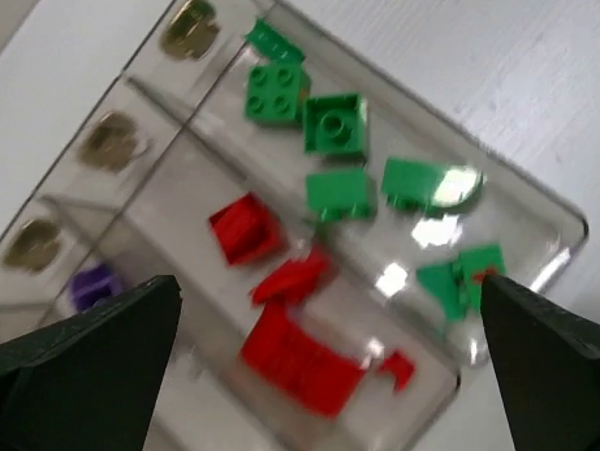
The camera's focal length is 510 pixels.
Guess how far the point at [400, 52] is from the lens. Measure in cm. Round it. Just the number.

29

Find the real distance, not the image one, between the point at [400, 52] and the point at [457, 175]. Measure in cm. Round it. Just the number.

9

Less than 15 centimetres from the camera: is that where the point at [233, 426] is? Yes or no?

no

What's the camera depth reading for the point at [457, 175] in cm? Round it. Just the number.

24

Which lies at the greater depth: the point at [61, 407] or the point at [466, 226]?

point at [466, 226]

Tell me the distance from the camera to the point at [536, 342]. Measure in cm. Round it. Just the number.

10

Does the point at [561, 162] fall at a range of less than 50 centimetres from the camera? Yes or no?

yes

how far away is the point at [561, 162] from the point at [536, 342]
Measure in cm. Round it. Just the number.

18

